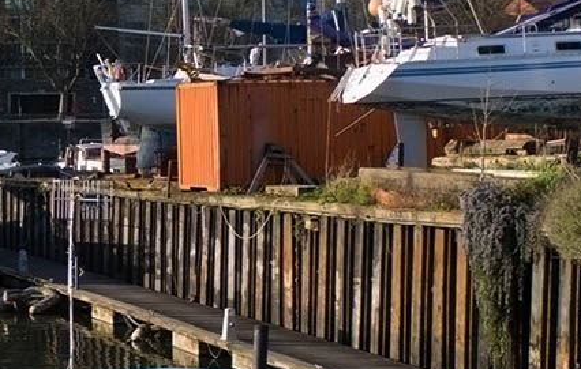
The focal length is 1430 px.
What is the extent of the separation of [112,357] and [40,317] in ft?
16.5

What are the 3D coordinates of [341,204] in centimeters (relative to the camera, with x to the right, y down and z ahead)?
(86, 34, 2437)

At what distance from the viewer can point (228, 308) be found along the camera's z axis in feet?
87.1

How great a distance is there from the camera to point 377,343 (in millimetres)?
23037

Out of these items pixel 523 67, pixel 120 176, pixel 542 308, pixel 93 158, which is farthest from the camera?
pixel 93 158

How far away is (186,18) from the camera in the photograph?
52336mm

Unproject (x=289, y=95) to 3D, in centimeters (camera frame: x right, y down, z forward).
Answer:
(-2, -192, 3114)

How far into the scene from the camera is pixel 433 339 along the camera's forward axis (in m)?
21.6

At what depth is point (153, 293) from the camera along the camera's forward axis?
103 ft

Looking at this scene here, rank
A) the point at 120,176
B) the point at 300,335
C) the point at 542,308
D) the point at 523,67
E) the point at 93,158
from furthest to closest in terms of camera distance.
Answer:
the point at 93,158
the point at 120,176
the point at 523,67
the point at 300,335
the point at 542,308

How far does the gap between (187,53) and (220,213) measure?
67.6 ft

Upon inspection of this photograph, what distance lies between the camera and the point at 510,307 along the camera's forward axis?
64.8 feet

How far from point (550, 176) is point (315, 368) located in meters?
4.46

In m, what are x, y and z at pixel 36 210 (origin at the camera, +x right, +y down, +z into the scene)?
(-7.05, 0.73, 39.39)

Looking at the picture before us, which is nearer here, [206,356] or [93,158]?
[206,356]

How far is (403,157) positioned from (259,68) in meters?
5.66

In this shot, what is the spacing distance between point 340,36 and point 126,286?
9.92 m

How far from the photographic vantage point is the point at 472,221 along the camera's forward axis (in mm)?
20033

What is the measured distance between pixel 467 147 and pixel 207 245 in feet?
18.4

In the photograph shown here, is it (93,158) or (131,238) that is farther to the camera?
(93,158)

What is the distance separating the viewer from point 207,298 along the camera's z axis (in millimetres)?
29544

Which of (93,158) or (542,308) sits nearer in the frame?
(542,308)

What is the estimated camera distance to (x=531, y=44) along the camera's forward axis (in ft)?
101
